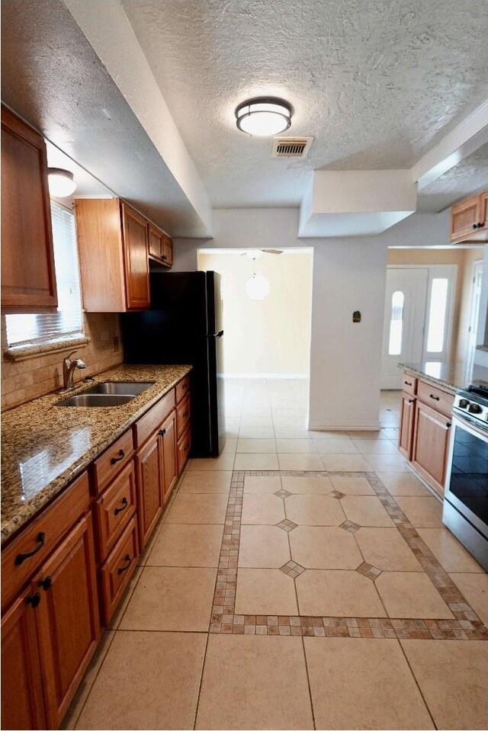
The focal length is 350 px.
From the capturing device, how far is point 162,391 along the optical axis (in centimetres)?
226

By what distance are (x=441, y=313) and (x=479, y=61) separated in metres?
4.74

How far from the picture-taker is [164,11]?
1.28 meters

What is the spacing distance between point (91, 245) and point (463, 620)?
120 inches

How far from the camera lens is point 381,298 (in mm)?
3906

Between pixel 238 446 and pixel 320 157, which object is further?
pixel 238 446

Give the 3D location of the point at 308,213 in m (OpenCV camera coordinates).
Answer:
(0.55, -1.30, 2.96)

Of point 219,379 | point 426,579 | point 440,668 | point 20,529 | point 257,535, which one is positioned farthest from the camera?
point 219,379

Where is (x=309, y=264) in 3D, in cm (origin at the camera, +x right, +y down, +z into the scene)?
(120, -184, 632)

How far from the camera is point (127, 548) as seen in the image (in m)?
1.75

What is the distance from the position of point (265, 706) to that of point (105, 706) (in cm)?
59

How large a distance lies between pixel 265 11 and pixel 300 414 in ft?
13.3

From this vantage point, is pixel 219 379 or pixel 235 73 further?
pixel 219 379

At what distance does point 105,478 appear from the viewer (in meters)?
1.48

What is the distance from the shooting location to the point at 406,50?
4.90 ft

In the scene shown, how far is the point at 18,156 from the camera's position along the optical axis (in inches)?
51.1

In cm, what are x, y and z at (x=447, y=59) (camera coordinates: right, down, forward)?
(91, -137, 155)

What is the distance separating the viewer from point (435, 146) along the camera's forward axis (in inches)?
94.3

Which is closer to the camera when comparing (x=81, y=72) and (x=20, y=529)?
(x=20, y=529)

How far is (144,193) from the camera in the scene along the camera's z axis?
2314mm

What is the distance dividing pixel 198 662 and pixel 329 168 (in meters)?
3.18

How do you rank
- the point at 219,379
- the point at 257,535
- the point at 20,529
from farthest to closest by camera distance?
1. the point at 219,379
2. the point at 257,535
3. the point at 20,529

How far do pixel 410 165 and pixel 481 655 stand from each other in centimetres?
305
